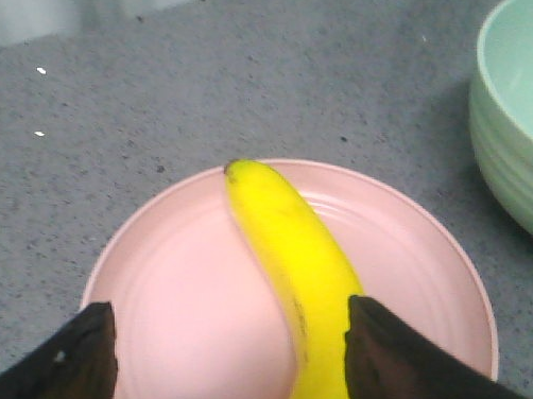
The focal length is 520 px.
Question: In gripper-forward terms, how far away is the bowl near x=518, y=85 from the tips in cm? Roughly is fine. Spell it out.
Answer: Twenty-three centimetres

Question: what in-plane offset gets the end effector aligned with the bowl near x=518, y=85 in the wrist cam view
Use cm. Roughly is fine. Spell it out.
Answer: Right: eighteen centimetres, up: three centimetres

